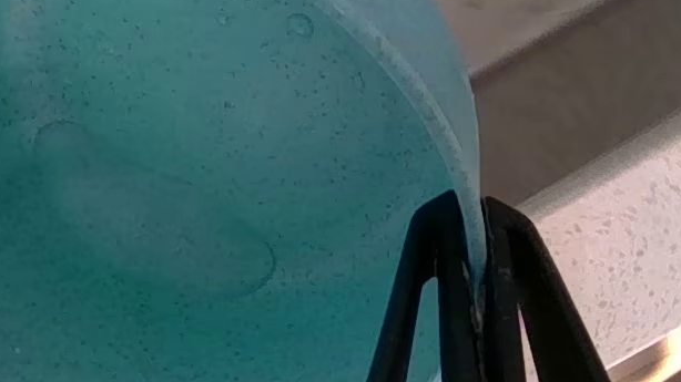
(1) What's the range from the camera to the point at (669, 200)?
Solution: Roughly 33.0 centimetres.
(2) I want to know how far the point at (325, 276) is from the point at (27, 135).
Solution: Roughly 7.3 centimetres.
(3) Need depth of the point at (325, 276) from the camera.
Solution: Roughly 17.4 centimetres.
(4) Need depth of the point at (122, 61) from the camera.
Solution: Roughly 16.1 centimetres.
